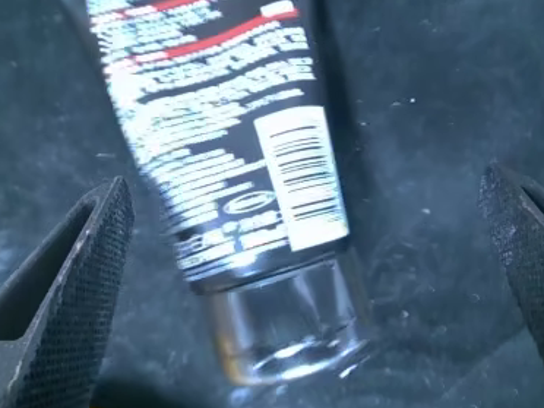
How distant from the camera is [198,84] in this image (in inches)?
5.14

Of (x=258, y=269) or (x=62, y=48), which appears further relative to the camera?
(x=62, y=48)

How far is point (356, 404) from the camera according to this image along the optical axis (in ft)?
0.58

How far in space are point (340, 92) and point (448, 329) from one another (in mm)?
93

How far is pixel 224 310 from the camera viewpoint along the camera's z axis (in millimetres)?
123

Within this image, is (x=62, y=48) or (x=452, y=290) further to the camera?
(x=452, y=290)

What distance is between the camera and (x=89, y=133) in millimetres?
154

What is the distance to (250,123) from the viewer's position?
0.13m

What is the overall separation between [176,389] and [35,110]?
0.356 feet

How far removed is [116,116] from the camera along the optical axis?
0.502 feet

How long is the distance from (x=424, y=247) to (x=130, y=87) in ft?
0.36

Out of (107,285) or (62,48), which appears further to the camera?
(62,48)

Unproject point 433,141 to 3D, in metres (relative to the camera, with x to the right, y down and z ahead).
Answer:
(0.054, -0.021, 0.158)

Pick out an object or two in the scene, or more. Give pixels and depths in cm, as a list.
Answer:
- black tube (225,117): 12.7 cm

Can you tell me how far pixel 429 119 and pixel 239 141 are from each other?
70 mm

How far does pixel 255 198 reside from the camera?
0.12 m

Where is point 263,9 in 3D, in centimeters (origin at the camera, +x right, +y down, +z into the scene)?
(-0.2, -5.5, 13.4)

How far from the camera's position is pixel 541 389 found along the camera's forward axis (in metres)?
0.18
